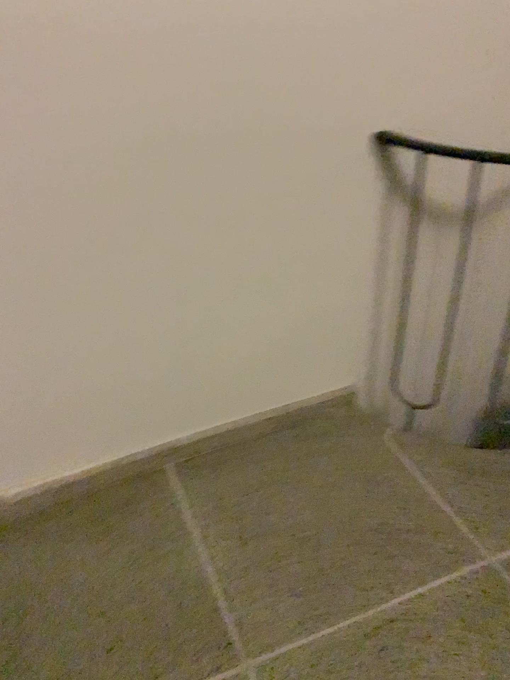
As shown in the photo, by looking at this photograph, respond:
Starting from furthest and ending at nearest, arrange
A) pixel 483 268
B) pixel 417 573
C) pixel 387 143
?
pixel 483 268
pixel 387 143
pixel 417 573

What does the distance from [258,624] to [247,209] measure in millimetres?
1027

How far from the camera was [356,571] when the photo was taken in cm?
144

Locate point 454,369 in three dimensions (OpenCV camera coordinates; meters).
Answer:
(0.78, 0.14, 2.19)

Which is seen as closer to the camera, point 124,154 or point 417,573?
point 124,154

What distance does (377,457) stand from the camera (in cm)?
178

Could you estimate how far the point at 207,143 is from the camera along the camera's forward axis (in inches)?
53.5

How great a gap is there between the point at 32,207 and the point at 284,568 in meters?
1.08

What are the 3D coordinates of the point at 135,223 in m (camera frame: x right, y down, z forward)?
(-0.29, -0.27, 1.39)

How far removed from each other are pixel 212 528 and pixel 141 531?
0.66 feet

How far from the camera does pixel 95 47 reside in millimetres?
1168

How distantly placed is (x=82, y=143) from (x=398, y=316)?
45.7 inches

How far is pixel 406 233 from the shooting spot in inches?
69.1

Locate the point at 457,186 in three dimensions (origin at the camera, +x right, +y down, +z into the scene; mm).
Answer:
(625, -452, 1739)

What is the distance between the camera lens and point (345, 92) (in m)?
1.43

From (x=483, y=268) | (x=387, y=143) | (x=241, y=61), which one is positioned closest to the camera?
(x=241, y=61)

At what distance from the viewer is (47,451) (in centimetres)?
163

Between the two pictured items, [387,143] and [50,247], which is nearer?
[50,247]

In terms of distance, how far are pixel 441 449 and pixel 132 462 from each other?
975 millimetres

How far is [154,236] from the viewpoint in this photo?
1.43 meters

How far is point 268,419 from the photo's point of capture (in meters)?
1.90

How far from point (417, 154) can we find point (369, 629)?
4.11ft

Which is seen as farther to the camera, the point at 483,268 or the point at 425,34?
the point at 483,268
